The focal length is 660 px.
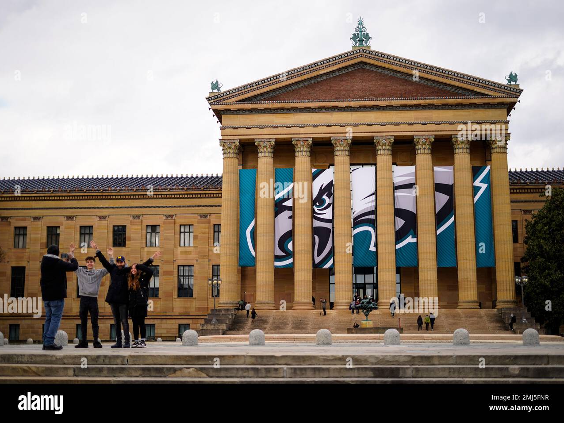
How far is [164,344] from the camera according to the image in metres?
35.7

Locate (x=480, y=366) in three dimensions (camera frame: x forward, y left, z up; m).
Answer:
(15.21, -4.57, -3.56)

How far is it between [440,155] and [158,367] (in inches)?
1952

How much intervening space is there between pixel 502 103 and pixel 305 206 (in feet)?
63.7

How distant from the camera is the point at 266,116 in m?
59.2

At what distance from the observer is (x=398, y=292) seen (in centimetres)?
5863

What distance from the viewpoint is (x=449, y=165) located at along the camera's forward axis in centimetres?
6046

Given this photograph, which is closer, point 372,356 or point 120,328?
point 372,356

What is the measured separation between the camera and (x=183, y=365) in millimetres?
15427

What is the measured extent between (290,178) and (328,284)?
10.2m

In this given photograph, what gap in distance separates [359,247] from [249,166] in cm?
1319

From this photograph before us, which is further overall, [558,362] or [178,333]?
[178,333]

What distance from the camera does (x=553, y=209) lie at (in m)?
54.5

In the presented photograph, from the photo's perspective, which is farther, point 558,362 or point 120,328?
point 120,328

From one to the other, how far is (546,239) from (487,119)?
38.0 feet

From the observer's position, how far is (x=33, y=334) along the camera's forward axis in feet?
214

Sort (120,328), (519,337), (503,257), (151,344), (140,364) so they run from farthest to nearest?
(503,257)
(519,337)
(151,344)
(120,328)
(140,364)

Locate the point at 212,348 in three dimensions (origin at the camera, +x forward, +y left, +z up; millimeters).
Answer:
(24506, 2592, -5078)

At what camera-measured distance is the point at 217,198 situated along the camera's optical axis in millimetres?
66640

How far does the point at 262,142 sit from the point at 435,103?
51.0ft

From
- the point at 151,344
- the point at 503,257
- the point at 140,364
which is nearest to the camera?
the point at 140,364

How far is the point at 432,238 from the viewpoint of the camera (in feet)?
184
